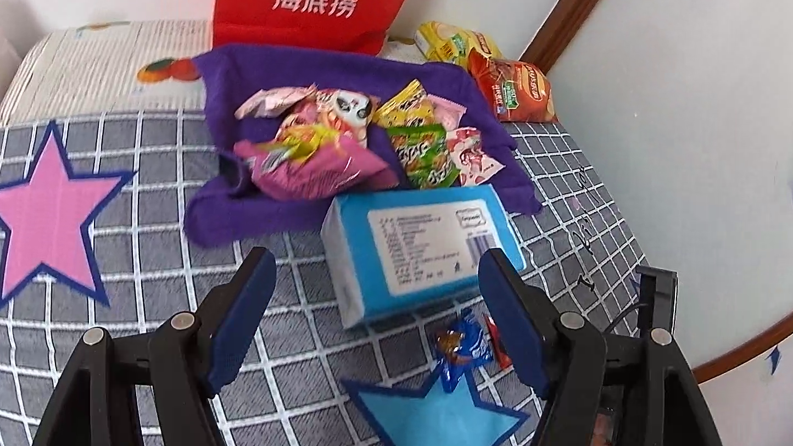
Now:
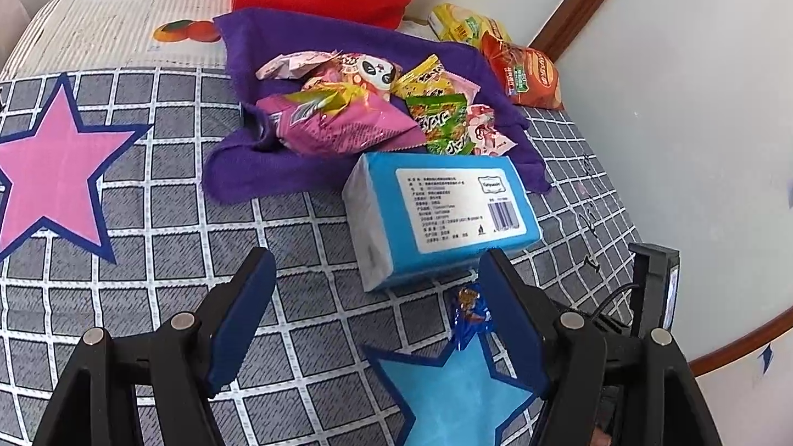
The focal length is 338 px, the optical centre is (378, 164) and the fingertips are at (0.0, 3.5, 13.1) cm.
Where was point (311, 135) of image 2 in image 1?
[279, 184]
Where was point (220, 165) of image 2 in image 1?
[200, 211]
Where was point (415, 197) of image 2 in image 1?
[387, 239]
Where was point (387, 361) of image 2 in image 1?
[367, 393]
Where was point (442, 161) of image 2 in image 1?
[418, 197]
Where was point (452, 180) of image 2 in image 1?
[428, 217]
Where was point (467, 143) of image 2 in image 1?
[450, 171]
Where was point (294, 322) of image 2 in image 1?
[275, 359]
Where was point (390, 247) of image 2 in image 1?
[361, 292]
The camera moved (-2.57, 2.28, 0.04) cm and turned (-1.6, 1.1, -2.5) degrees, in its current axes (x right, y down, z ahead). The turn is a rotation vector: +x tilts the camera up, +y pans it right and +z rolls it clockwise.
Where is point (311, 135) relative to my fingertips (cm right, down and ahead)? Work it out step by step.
In image 1: (279, 184)
Lens distortion: small
With the camera's turn undone = (279, 184) rotated by (1.6, -1.1, 2.5) degrees = (271, 170)
Shift in x = 271 - 311 = -40 px
Pixels from centre = 271 - 378 = -107 px
Depth = (focal length × move right - pixels from centre × move ahead) / shift = (338 × (-2.57) - (-107) × 0.04) / (-40) = (-868.66 - (-4.28)) / (-40) = -864.38 / (-40) = 21.6 cm
Right of the camera = (x - centre x) × depth / focal length = (311 - 378) × 21.6 / 338 = -4.3 cm
Down from the camera = (y - centre y) × depth / focal length = (135 - 164) × 21.6 / 338 = -1.9 cm
From the fingertips = (right, down, depth) - fingertips = (-4.3, -1.9, 21.6) - (0.0, 3.5, 13.1) = (-4.3, -5.4, 8.5) cm
Between the fingers? no
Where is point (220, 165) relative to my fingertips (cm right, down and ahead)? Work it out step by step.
In image 1: (200, 211)
Lens distortion: too large to triangulate
Estimated depth ≈ 21.9 cm
Right of the camera ≈ -11.1 cm
Down from the camera ≈ 0.1 cm
From the fingertips = (right, down, depth) - fingertips = (-11.1, 0.1, 21.9) - (0.0, 3.5, 13.1) = (-11.1, -3.4, 8.8) cm
Between the fingers? no
